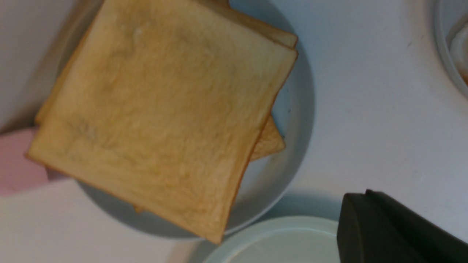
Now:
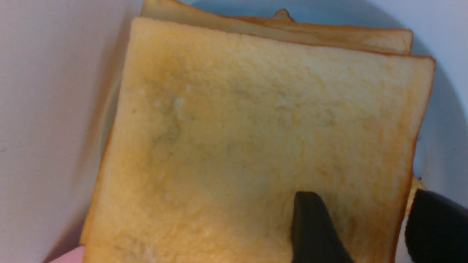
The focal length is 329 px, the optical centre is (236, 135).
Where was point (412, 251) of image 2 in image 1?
on the gripper
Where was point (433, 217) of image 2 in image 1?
on the gripper
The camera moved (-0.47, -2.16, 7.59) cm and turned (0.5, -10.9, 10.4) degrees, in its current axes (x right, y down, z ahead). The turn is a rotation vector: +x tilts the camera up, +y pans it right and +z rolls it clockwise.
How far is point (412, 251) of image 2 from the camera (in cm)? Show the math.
In image 1: it moves with the camera, so can't triangulate
Depth by eye ≈ 11.0 cm
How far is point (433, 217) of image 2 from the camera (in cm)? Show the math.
In image 1: it moves with the camera, so can't triangulate
Depth by eye ≈ 10.0 cm
